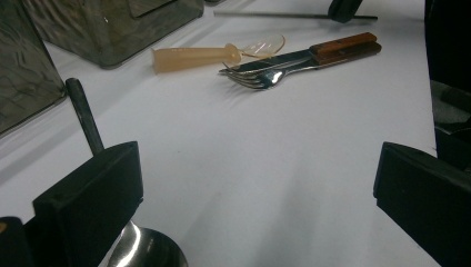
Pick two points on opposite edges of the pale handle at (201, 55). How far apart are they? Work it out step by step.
True span ≈ 7.9 cm
Edges: (154, 61), (239, 52)
Span in pixels = √((239 − 154)² + (61 − 52)²) = 85 px
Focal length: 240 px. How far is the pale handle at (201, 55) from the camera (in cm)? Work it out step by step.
Depth = focal length × true span / span in pixels = 240 × 7.9 / 85 = 22.3 cm
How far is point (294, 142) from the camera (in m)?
0.173
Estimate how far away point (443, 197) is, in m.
0.061
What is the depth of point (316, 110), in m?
0.199
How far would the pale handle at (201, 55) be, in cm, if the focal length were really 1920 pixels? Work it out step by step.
Depth = focal length × true span / span in pixels = 1920 × 7.9 / 85 = 178.4 cm
